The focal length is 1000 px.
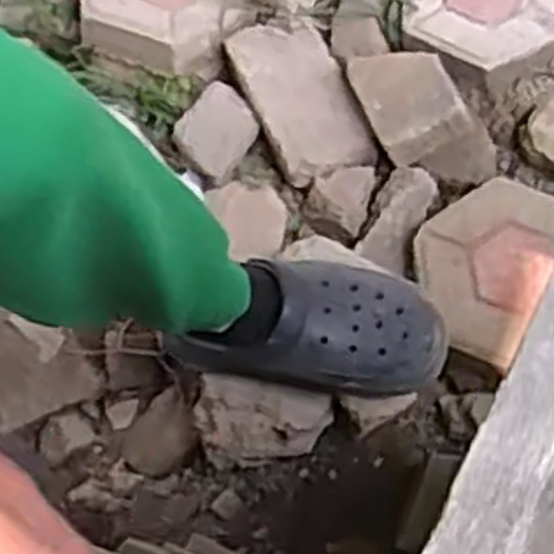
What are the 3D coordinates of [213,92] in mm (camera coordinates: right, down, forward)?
(-71, -207, 1127)

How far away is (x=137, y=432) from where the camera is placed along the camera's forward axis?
1057 millimetres

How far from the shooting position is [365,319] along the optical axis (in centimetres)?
90.6

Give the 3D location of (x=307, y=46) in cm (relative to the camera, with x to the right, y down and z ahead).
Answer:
(3.5, -26.7, 114.8)

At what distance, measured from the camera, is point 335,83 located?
1.131 metres

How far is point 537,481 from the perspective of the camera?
0.882 ft

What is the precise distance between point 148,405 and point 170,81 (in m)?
0.372

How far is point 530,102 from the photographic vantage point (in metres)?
1.102

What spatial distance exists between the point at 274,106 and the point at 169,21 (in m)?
0.152

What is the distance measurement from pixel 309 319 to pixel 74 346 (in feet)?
1.032

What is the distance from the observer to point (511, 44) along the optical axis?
1.083 meters

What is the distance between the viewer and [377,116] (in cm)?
105.1

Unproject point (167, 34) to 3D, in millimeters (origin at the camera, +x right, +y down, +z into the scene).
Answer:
(-121, -271, 1122)

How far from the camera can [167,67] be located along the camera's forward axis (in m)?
1.141

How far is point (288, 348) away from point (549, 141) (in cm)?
37.1

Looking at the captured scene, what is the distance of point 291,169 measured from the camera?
3.530 ft

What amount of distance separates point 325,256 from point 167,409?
0.738 ft

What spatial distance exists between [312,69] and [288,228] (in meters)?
0.190
